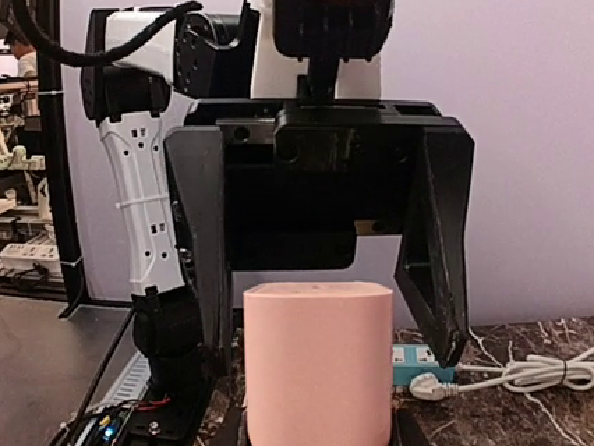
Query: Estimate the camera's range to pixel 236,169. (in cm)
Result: 17.3cm.
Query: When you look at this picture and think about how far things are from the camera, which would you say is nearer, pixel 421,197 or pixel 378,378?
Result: Pixel 378,378.
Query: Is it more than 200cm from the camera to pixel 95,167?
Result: Nope.
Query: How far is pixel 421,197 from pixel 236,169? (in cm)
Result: 6.7cm.
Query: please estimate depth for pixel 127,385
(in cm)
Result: 56.8cm.
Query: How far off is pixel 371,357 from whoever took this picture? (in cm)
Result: 8.1cm.
